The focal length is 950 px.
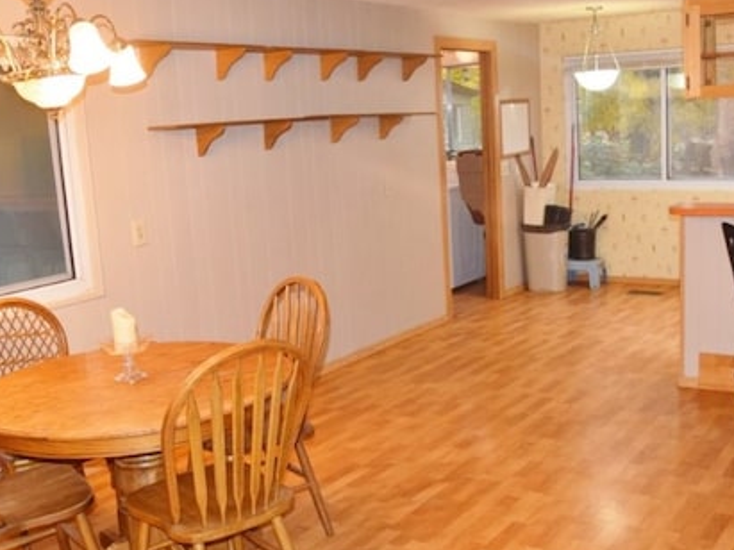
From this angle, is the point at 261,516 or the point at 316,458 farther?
the point at 316,458

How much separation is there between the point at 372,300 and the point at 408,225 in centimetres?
68

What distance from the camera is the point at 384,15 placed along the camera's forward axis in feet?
20.5

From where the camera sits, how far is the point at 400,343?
6.41 meters

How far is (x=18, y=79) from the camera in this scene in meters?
2.74

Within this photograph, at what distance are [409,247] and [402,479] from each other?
286 cm

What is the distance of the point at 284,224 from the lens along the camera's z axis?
548 cm

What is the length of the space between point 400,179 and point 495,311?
1424 mm

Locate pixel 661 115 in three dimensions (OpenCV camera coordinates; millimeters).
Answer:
(2457, -1332, 7902)

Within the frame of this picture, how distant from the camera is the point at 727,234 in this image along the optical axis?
4.34m

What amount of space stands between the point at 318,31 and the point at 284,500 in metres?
3.58

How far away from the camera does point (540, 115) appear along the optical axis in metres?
8.41

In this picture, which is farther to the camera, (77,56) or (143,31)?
(143,31)

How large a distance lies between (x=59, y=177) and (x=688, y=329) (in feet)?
10.6

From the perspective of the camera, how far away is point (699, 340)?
16.3 feet

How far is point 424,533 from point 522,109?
5.28 meters

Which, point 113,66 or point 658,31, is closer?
point 113,66

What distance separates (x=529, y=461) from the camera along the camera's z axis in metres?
4.08

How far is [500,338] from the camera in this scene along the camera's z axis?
252 inches

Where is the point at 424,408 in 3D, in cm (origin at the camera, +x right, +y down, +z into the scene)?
(30, 70, 498)

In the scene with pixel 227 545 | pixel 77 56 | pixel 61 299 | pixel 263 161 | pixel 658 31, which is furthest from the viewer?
pixel 658 31

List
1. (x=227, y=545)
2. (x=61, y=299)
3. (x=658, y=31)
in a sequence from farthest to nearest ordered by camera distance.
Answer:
(x=658, y=31) > (x=61, y=299) > (x=227, y=545)

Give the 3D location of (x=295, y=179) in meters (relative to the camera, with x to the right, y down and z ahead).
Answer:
(-0.41, -0.55, 5.55)
